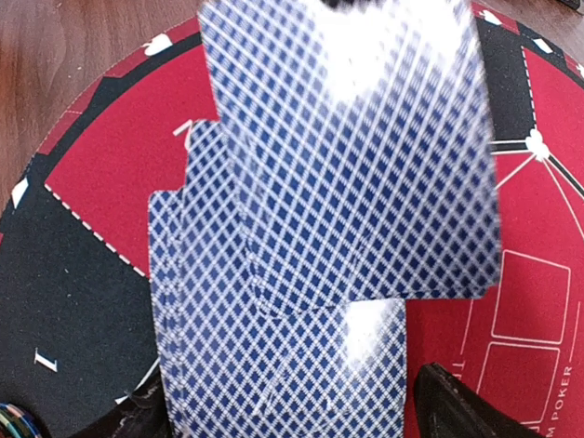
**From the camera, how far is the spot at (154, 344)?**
About 97mm

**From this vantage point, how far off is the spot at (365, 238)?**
About 68mm

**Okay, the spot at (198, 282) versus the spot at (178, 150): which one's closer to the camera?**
The spot at (198, 282)

